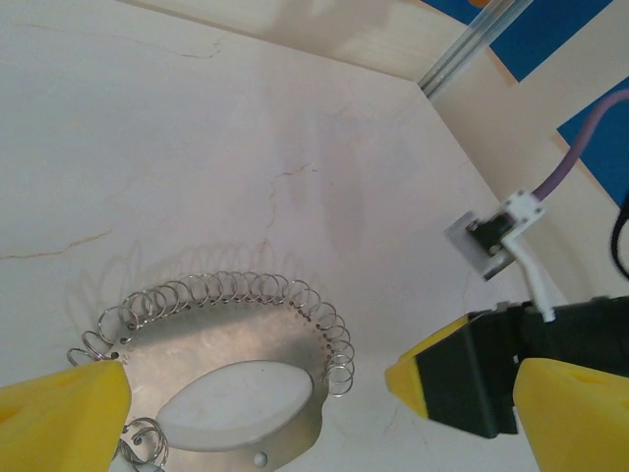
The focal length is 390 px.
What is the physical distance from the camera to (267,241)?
339 millimetres

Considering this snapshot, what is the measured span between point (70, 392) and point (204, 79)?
39.7 cm

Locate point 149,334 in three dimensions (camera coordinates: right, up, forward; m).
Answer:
(-0.105, -0.063, 0.244)

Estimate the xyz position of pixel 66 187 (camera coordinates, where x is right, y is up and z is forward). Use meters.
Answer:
(-0.173, 0.033, 0.266)

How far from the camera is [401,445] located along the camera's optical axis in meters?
0.300

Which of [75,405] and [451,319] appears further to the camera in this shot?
[451,319]

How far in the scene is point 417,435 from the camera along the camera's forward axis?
31.3 centimetres

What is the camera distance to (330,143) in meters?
0.480

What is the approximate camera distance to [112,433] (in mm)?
88

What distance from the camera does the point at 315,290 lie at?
33.8 cm

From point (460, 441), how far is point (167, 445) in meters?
0.250

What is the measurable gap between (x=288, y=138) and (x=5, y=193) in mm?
269

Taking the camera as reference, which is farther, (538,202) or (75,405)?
(538,202)

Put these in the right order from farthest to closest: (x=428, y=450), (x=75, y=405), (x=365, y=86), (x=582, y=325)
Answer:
(x=365, y=86) → (x=428, y=450) → (x=582, y=325) → (x=75, y=405)

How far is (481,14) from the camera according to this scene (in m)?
0.701

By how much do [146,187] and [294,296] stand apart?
0.479 ft

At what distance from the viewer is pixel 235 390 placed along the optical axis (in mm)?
254

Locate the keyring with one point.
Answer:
(231, 388)
